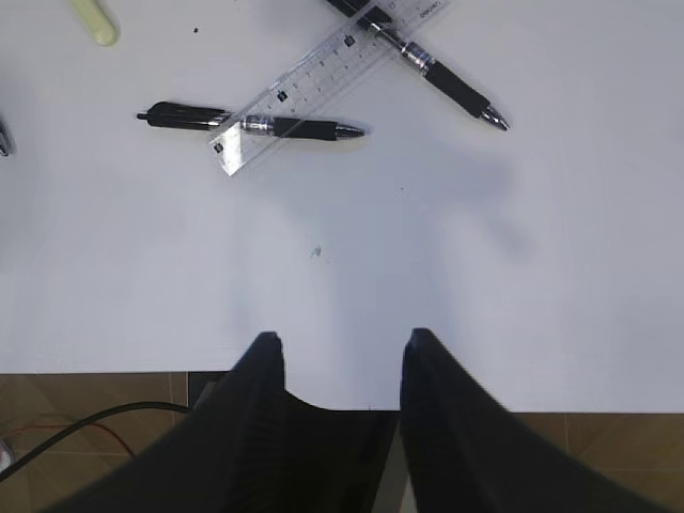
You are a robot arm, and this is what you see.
Operator: Checking alignment with the pen at (376,21): does the arm go left or right? Answer in a sentence.
Robot: Relative to the end effector, the pen at (376,21) falls on the right.
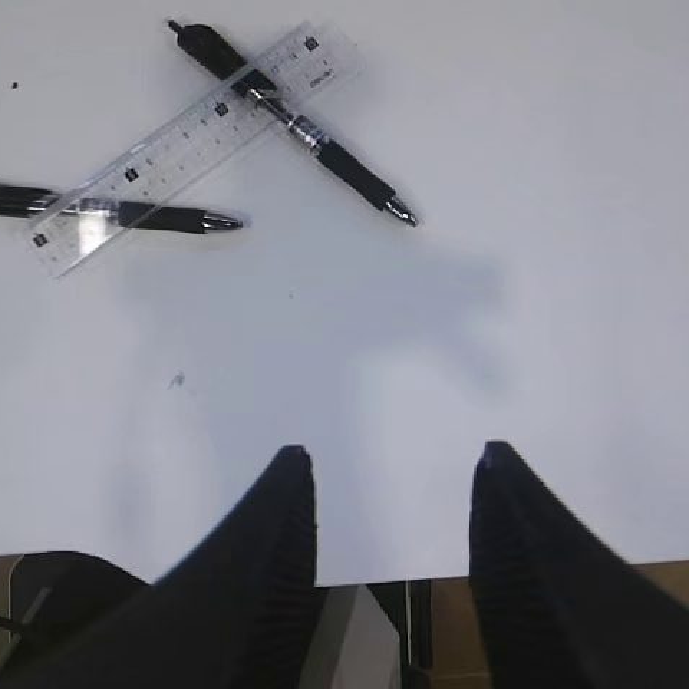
Operator: Checking alignment with the ruler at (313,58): does the arm go left or right? Answer in a sentence.
Robot: Relative to the end effector, the ruler falls on the left.
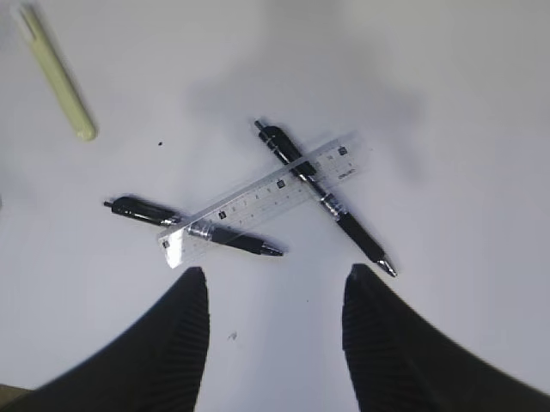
Operator: Checking alignment with the yellow pen: does the arm go left or right? Answer in a sentence.
Robot: Relative to the end effector, the yellow pen falls on the left.
